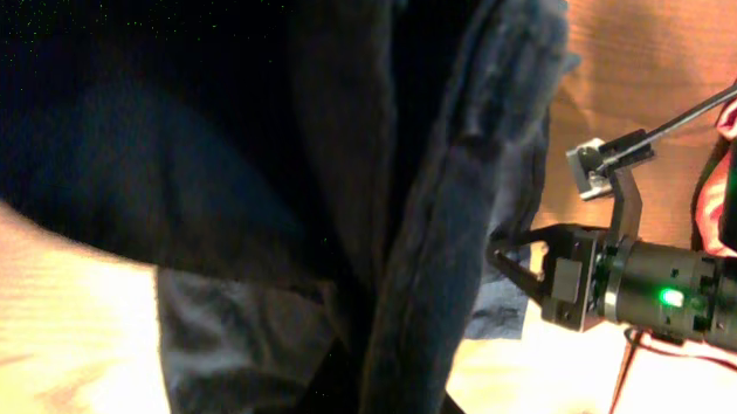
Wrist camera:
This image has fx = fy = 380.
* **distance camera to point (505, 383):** 382 mm
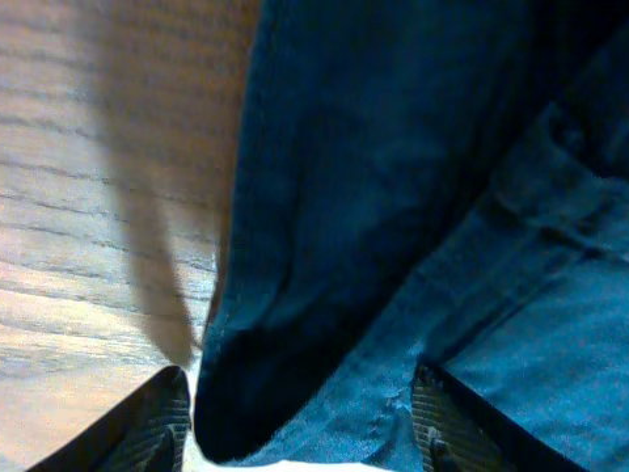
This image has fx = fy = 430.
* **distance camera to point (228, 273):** 87 mm
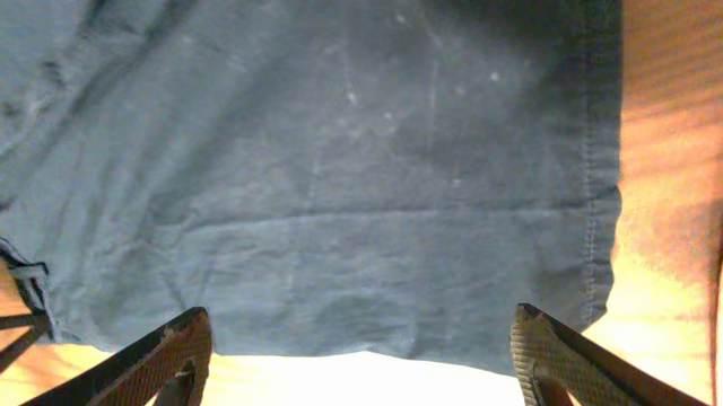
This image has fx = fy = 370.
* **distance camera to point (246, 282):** 249 mm
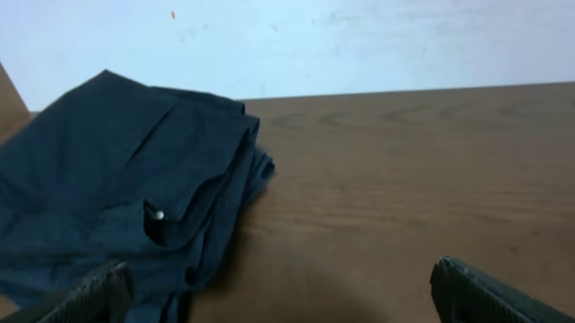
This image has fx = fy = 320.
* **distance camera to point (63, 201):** 287 mm
